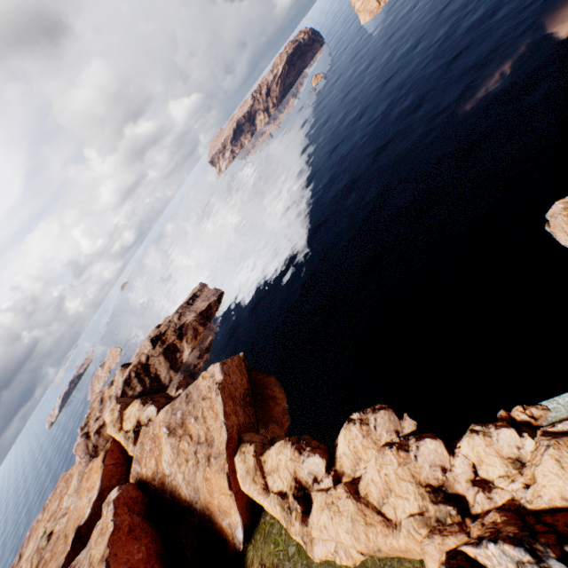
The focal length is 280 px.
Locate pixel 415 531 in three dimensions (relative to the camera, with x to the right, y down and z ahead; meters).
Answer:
(9.08, 17.03, 19.56)

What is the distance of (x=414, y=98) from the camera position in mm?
56906

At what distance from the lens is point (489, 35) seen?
1930 inches

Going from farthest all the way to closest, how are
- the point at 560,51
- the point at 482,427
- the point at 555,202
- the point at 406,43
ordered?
the point at 406,43 > the point at 560,51 > the point at 555,202 > the point at 482,427

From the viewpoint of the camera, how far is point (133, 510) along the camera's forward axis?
4219cm

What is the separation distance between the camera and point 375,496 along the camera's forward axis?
2330cm

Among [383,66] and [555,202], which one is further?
[383,66]

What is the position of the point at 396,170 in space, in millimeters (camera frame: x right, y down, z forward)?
(19346, -19499, 48938)

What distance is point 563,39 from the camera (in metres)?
36.8

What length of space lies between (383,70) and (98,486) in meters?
115

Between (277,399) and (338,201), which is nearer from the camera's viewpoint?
(277,399)

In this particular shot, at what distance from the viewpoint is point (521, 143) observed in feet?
110

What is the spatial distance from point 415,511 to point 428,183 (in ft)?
129

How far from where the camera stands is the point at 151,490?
46.5 m

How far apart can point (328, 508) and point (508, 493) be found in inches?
547

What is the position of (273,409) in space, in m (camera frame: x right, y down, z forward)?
(-1.48, 18.27, 41.31)

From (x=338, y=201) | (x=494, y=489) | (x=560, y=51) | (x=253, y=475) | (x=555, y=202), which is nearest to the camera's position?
(x=494, y=489)

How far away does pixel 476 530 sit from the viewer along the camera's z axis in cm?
1666

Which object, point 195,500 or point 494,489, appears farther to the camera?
point 195,500

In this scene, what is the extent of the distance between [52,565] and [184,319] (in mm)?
48684

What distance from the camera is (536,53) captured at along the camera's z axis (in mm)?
38906

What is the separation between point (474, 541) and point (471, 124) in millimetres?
48126

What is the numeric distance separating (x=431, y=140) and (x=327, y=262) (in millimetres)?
25646
